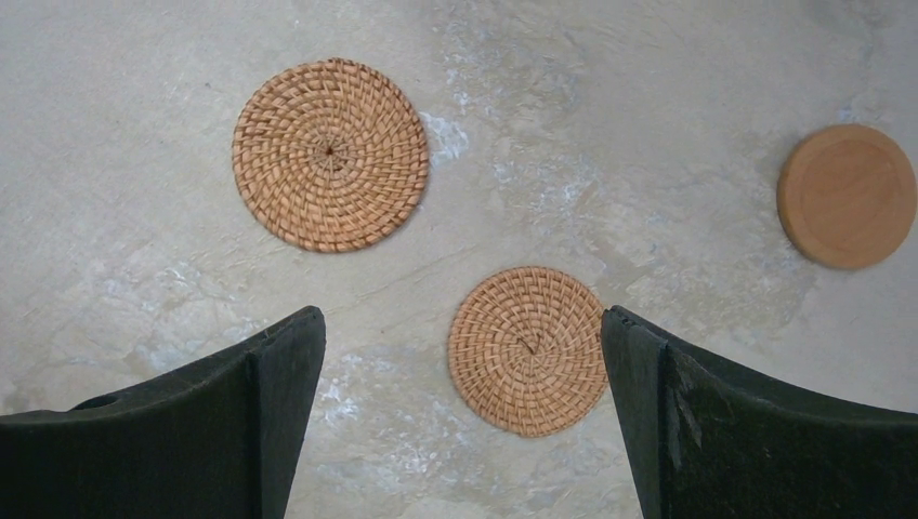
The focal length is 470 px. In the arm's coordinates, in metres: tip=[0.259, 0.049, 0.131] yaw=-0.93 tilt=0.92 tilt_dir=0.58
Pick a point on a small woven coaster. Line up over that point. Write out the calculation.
Small woven coaster: pixel (527, 368)
Where the gripper would land: (449, 298)
Offset right in the image ≈ 0.045 m
Offset up in the image ≈ -0.040 m
Image right, in the arm's axes = (cos(yaw), sin(yaw)) = (cos(-0.93), sin(-0.93)) = (0.598, -0.802)
Image up, in the arm's axes = (-sin(yaw), cos(yaw)) = (0.802, 0.598)
Move = offset right × image right + offset up × image up = 0.045 × (0.598, -0.802) + (-0.040) × (0.802, 0.598) = (-0.005, -0.060) m
Goal = tip + move = (0.259, 0.049) + (-0.005, -0.060) = (0.254, -0.011) m
Length of the move = √((-0.005)² + (-0.060)²) = 0.060 m
Lined up to begin with (within 0.02 m)? 0.060 ≥ 0.02, so no
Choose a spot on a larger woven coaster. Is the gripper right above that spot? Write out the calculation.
Larger woven coaster: pixel (329, 143)
Where the gripper would land: (449, 298)
Offset right in the image ≈ -0.066 m
Offset up in the image ≈ 0.087 m
Image right, in the arm's axes = (cos(yaw), sin(yaw)) = (cos(-0.93), sin(-0.93)) = (0.598, -0.802)
Image up, in the arm's axes = (-sin(yaw), cos(yaw)) = (0.802, 0.598)
Move = offset right × image right + offset up × image up = -0.066 × (0.598, -0.802) + 0.087 × (0.802, 0.598) = (0.030, 0.105) m
Goal = tip + move = (0.259, 0.049) + (0.030, 0.105) = (0.289, 0.154) m
Length of the move = √(0.030² + 0.105²) = 0.109 m
Lined up (within 0.02 m)? 0.109 ≥ 0.02, so no
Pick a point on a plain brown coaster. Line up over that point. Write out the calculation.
Plain brown coaster: pixel (846, 184)
Where the gripper would land: (449, 298)
Offset right in the image ≈ 0.245 m
Offset up in the image ≈ 0.069 m
Image right, in the arm's axes = (cos(yaw), sin(yaw)) = (cos(-0.93), sin(-0.93)) = (0.598, -0.802)
Image up, in the arm's axes = (-sin(yaw), cos(yaw)) = (0.802, 0.598)
Move = offset right × image right + offset up × image up = 0.245 × (0.598, -0.802) + 0.069 × (0.802, 0.598) = (0.202, -0.155) m
Goal = tip + move = (0.259, 0.049) + (0.202, -0.155) = (0.461, -0.106) m
Length of the move = √(0.202² + (-0.155)²) = 0.255 m
Lined up to begin with (within 0.02 m)? 0.255 ≥ 0.02, so no
